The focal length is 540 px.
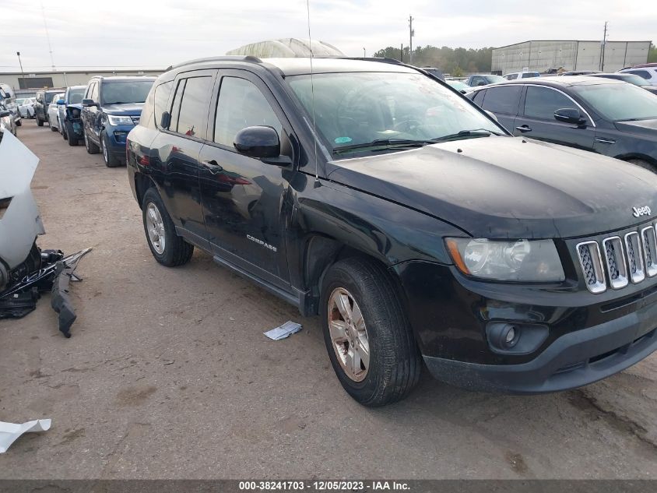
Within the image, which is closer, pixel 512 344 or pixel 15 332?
pixel 512 344

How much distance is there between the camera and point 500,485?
7.93 feet

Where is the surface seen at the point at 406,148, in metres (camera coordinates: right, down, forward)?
(0.47, -0.59, 3.28)

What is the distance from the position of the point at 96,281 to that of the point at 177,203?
1281 mm

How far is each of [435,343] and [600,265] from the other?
2.61 ft

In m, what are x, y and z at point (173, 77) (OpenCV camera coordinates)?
(-1.36, -1.49, 4.80)

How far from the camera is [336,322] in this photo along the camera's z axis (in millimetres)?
3104

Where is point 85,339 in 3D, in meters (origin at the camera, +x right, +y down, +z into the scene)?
(-1.79, 0.68, 3.99)

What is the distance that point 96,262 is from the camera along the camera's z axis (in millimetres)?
5697

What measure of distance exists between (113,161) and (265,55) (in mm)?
8334

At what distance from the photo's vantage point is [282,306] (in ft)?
14.5

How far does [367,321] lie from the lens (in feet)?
8.97

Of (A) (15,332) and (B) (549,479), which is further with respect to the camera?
(A) (15,332)

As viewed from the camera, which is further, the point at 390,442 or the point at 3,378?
the point at 3,378

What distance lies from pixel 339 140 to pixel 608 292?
5.41 feet

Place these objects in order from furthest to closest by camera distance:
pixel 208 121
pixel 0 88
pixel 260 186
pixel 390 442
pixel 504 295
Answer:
pixel 0 88, pixel 208 121, pixel 260 186, pixel 390 442, pixel 504 295

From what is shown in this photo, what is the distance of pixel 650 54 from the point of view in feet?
227

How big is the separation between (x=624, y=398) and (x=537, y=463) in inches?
33.0

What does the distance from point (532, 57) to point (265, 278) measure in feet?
215

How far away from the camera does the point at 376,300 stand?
269 centimetres

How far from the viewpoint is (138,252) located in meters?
6.02

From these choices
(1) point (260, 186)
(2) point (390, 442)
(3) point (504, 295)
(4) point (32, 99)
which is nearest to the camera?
(3) point (504, 295)

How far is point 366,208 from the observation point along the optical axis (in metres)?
2.70
